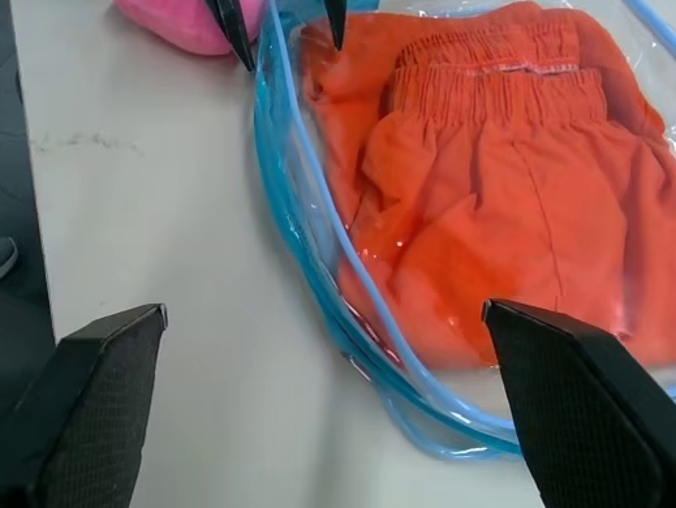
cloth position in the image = column 509, row 196
